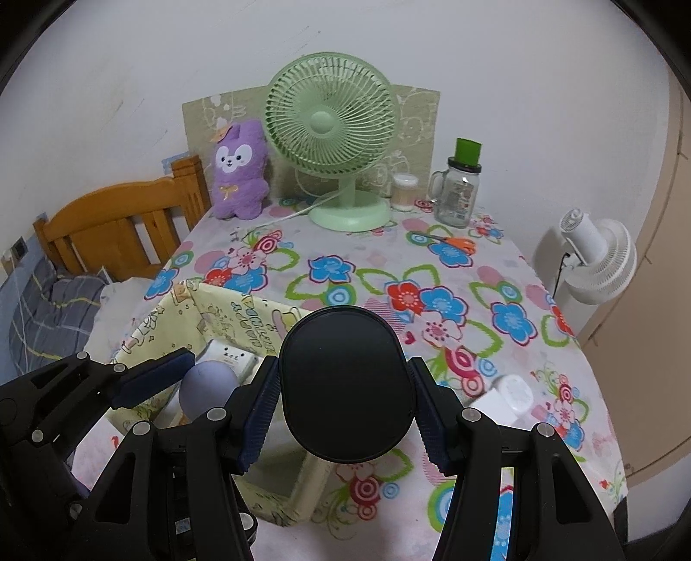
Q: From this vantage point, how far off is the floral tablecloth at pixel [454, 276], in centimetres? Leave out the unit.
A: 39.9
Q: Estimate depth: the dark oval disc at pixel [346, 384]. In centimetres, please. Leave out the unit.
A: 10.6
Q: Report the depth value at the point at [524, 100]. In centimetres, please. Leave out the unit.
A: 40.3
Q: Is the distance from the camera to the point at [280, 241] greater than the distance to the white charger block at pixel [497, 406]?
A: yes
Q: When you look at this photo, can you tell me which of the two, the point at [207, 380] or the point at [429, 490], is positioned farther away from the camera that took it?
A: point at [429, 490]
